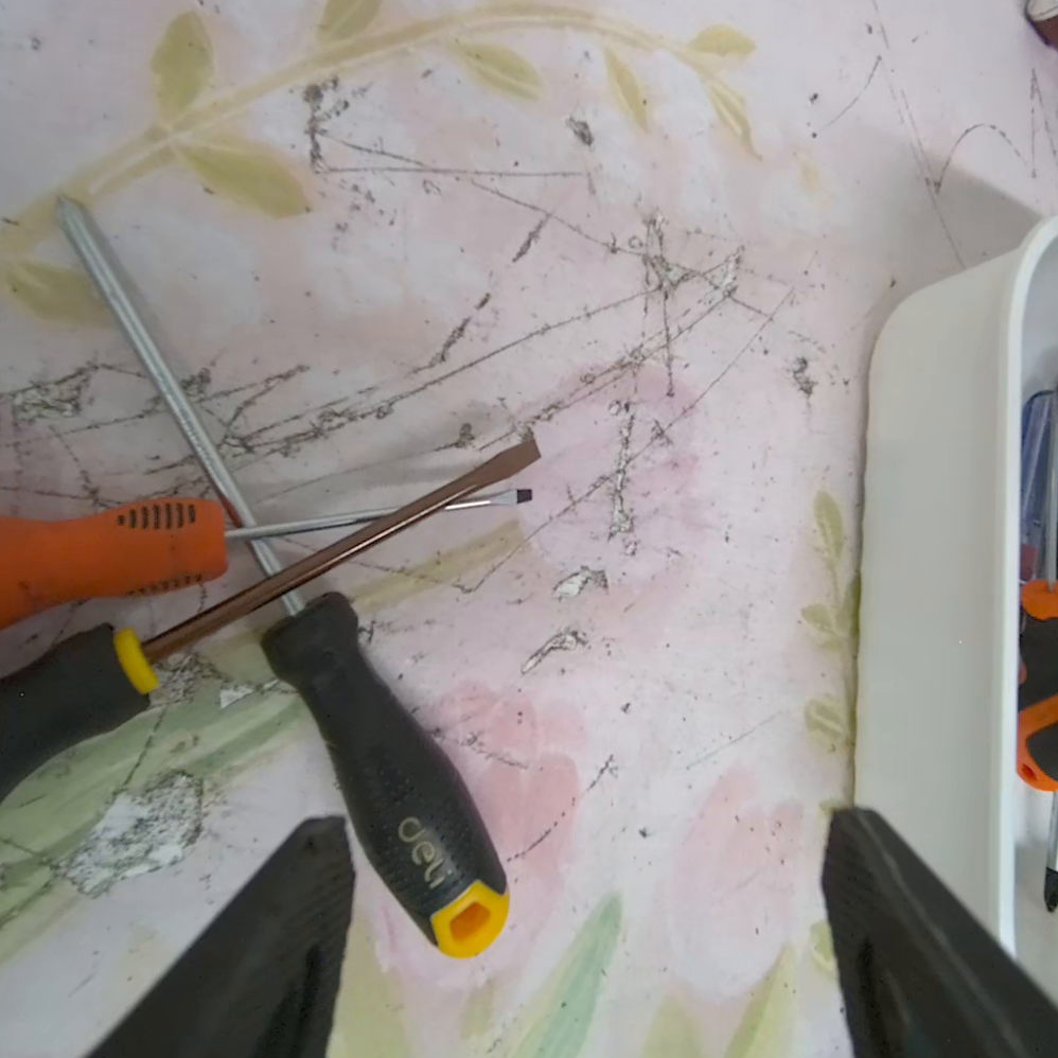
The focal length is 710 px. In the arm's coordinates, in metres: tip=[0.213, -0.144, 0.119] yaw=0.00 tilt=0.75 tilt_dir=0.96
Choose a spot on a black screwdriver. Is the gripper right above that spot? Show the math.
Black screwdriver: at (400, 769)
Going straight down, the gripper lands at: (417, 719)
Error right in the image ~ -0.005 m
Error up in the image ~ -0.009 m
Image right, in the arm's axes = (cos(yaw), sin(yaw)) = (cos(0.00), sin(0.00)) = (1.000, 0.000)
Image up, in the arm's axes = (-sin(yaw), cos(yaw)) = (0.000, 1.000)
Move = error right * image right + error up * image up = -0.005 * (1.000, 0.000) + (-0.009) * (0.000, 1.000) = (-0.005, -0.009) m
Goal = tip + move = (0.213, -0.144) + (-0.005, -0.009) = (0.208, -0.153) m
Distance to move = sqrt((-0.005)**2 + (-0.009)**2) = 0.010 m
Lined up (within 0.02 m)? 0.010 < 0.02, so yes
